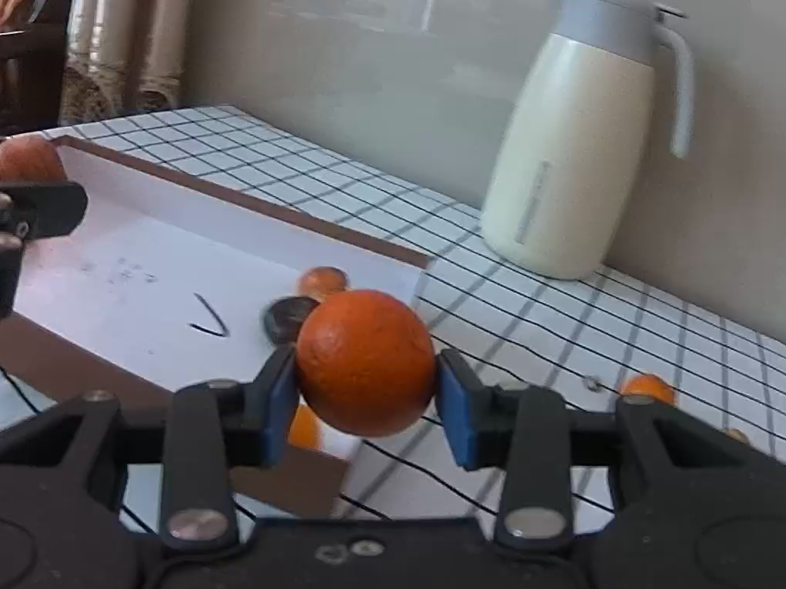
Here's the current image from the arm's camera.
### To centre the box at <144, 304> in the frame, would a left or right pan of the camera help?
Left.

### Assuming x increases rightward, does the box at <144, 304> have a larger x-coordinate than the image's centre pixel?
No.

